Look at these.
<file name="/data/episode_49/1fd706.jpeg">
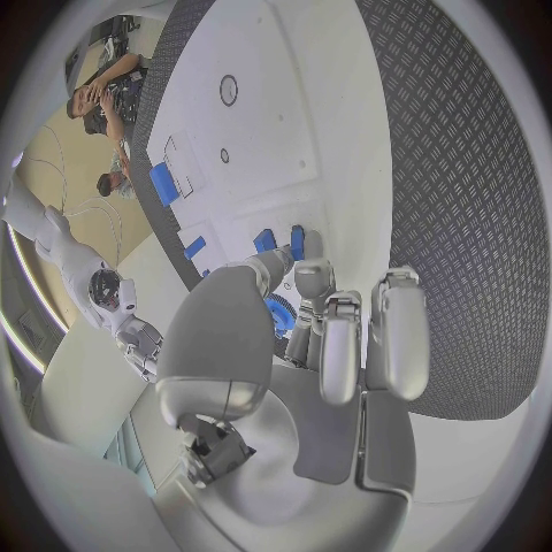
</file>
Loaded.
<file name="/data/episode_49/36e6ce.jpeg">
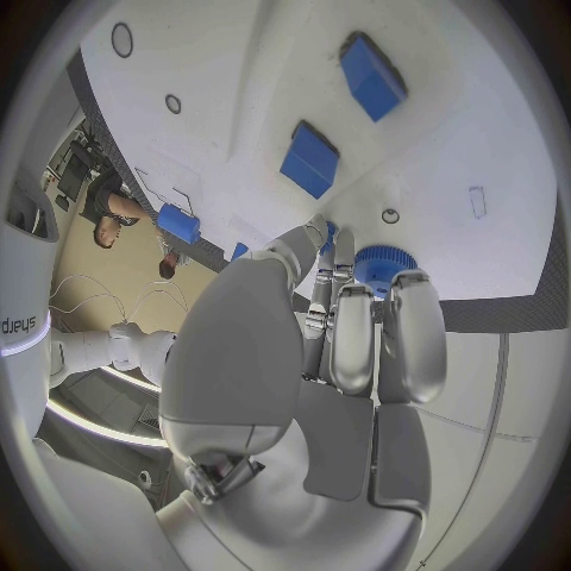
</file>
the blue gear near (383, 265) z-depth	108 millimetres
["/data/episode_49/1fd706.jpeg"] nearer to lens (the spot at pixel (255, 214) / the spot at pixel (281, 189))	The spot at pixel (281, 189)
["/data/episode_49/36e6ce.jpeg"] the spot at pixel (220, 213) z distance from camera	168 millimetres
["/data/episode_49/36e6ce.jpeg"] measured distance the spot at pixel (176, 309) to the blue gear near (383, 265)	2316 millimetres
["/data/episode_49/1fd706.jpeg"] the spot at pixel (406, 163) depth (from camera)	71 millimetres
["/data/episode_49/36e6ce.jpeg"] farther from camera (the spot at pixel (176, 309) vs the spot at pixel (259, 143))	The spot at pixel (176, 309)
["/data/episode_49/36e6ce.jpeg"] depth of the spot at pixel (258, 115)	61 millimetres
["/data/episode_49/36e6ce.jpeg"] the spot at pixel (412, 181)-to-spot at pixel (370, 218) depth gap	34 millimetres
